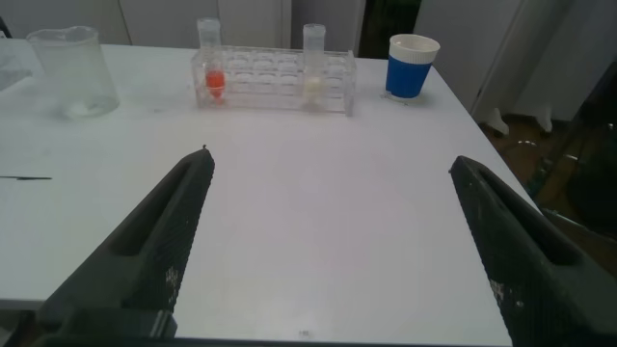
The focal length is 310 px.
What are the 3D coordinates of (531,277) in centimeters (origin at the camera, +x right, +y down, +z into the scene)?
(5.7, 2.5, 7.7)

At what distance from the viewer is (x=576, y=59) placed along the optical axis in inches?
64.04

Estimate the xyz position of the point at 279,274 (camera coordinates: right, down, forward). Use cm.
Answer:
(-2.4, 8.8, 28.2)

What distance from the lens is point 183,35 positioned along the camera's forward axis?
1.33 metres

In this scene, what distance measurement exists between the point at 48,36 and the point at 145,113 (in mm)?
148

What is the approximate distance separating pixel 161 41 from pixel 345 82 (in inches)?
47.12

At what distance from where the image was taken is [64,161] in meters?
0.38

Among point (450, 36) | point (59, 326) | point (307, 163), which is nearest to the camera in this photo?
point (59, 326)

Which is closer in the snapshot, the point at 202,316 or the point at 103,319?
the point at 103,319

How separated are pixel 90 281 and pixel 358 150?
0.38 metres

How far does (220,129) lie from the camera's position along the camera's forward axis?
442 mm

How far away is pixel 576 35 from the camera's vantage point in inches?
61.41

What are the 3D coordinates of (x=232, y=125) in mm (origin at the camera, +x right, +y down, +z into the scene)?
(-106, -73, 452)

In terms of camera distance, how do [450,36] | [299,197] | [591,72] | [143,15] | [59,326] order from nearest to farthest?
[59,326] < [299,197] < [143,15] < [450,36] < [591,72]

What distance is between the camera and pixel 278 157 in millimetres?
402

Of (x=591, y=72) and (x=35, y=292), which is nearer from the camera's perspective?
(x=35, y=292)

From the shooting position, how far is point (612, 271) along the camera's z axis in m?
1.14

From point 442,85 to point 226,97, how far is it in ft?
1.30

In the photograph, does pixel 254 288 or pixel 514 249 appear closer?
pixel 514 249

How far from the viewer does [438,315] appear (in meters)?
0.26

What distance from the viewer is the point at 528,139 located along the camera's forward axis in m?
1.73

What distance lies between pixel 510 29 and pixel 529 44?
0.25 m

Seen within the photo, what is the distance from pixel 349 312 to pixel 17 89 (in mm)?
610
